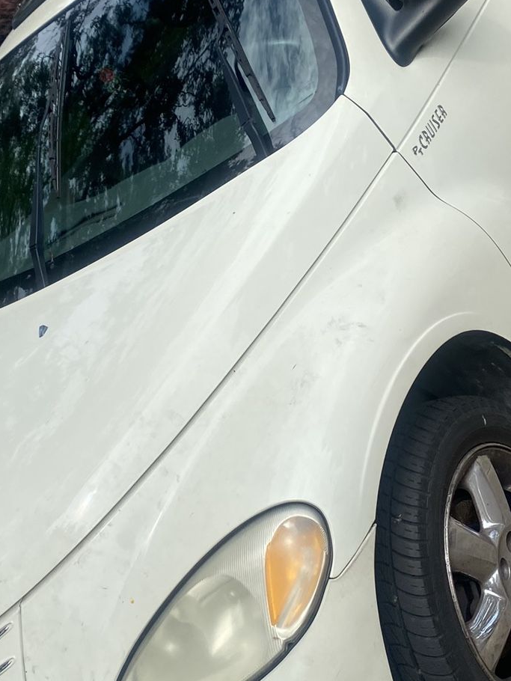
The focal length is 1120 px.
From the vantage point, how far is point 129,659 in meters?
2.12

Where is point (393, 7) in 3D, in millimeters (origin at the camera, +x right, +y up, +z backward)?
(370, 893, -3000)

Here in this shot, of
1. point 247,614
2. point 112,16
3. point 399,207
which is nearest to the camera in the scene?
point 247,614

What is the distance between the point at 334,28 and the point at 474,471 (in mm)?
1140

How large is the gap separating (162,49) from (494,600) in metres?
1.68

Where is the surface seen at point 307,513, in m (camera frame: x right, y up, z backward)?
(0.10, -0.33, -2.16)

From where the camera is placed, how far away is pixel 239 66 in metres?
2.86

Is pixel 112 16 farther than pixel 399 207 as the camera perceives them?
Yes

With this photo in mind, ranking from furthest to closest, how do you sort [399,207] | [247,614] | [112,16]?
[112,16], [399,207], [247,614]

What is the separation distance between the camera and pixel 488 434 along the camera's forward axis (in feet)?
8.47

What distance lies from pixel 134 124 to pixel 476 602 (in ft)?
4.97

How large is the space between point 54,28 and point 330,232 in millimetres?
1485

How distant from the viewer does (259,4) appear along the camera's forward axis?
2915 millimetres

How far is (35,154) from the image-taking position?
3307 mm

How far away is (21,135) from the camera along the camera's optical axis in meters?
3.43

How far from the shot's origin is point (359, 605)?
7.07ft

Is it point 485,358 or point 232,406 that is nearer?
point 232,406

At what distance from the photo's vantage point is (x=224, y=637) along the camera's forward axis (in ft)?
6.90

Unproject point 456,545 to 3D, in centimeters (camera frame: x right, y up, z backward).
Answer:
(43, -44, -240)

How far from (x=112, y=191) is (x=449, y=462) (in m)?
1.16

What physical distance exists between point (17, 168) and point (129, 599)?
1654 mm

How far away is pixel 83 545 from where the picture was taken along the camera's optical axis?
2225 mm
